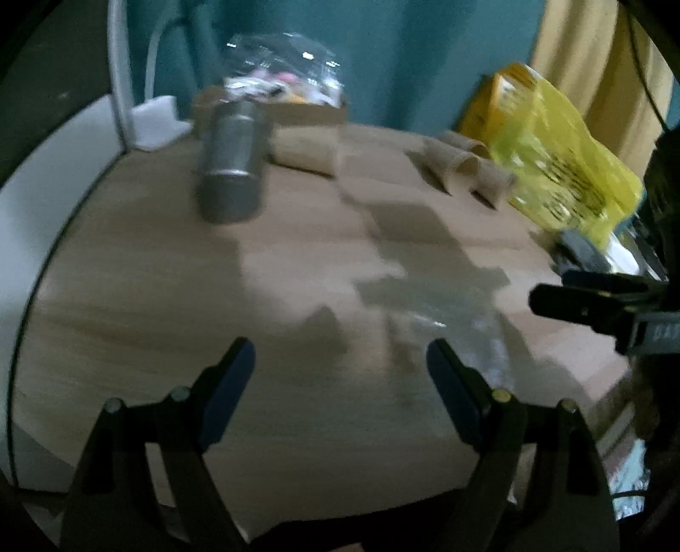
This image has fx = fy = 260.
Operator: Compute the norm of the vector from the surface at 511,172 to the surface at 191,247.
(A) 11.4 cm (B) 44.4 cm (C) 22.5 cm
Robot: B
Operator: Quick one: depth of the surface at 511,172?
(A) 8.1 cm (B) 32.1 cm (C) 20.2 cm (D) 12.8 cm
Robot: B
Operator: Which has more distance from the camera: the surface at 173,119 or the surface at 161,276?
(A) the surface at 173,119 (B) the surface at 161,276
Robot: A
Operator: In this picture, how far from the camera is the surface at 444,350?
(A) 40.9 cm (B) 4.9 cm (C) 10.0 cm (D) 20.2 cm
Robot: C
